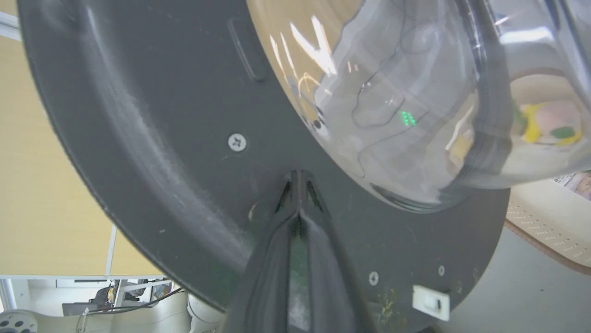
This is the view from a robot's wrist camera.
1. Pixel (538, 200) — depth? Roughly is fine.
Roughly 0.41 m from the viewpoint.
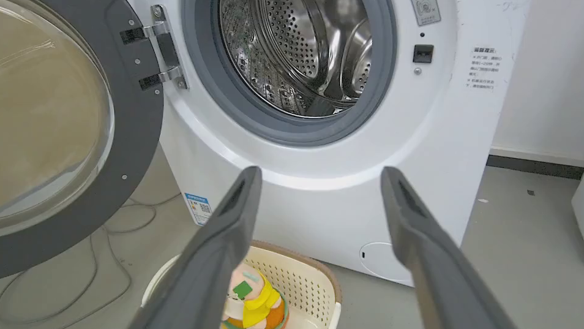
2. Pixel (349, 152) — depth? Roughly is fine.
Roughly 0.48 m from the viewpoint.
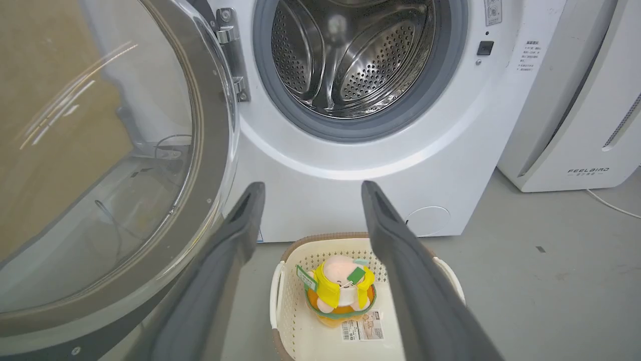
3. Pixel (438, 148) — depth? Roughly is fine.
Roughly 0.48 m from the viewpoint.
